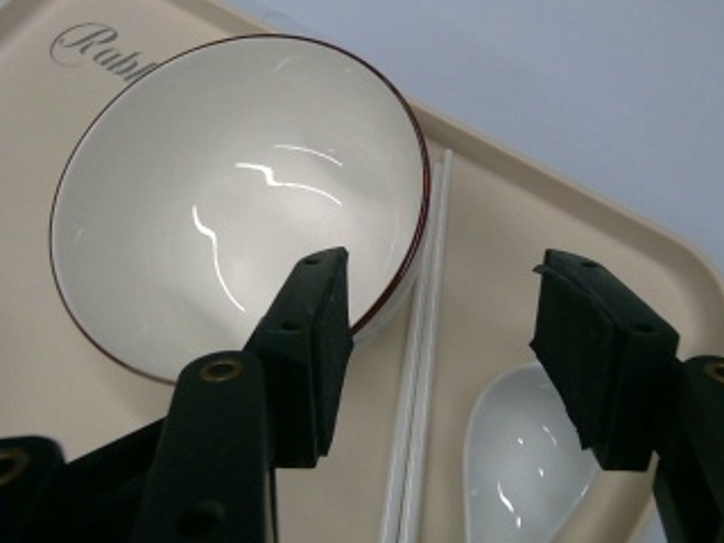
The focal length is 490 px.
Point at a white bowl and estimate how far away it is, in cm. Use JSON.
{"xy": [247, 164], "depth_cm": 18.7}
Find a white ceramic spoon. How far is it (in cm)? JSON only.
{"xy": [528, 469], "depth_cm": 16.8}
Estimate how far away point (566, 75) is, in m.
0.223
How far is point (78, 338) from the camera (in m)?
0.204
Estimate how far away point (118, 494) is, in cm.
6.2
